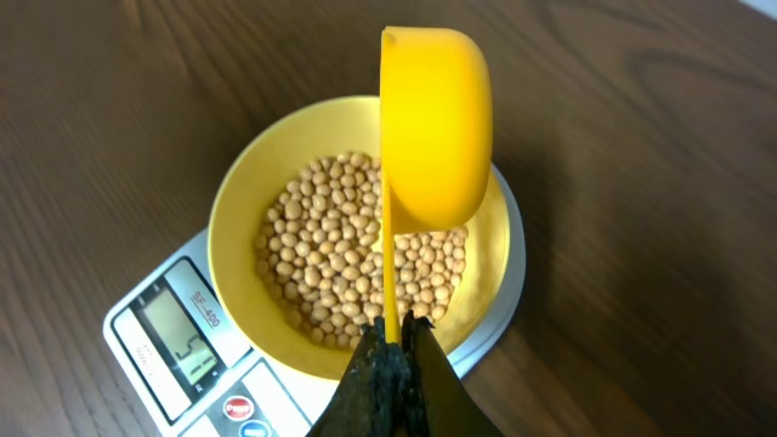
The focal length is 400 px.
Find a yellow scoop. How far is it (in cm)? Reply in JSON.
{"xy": [435, 85], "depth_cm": 10.5}
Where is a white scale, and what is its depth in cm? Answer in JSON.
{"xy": [216, 390], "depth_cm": 19.5}
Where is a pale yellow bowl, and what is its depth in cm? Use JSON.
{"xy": [333, 128], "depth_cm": 18.5}
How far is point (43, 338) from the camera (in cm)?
22.6
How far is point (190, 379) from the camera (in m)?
0.198
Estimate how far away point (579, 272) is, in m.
0.229
